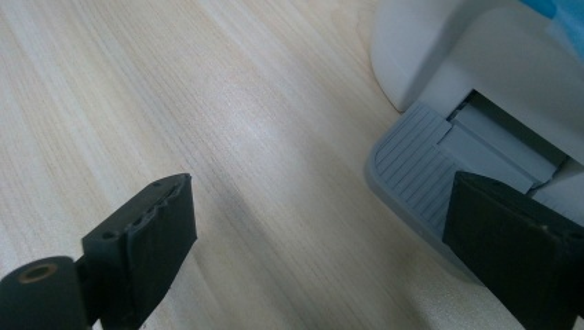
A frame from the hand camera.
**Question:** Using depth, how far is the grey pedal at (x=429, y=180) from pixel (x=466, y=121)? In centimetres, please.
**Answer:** 2.9 centimetres

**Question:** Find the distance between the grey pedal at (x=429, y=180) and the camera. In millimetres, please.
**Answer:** 110 millimetres

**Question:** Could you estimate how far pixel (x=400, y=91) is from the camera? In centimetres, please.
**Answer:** 12.4 centimetres

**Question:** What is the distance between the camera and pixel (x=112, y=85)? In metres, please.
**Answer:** 0.135 metres

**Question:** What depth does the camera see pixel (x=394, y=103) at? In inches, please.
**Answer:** 5.2 inches

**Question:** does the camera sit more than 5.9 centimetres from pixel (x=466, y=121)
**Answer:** Yep

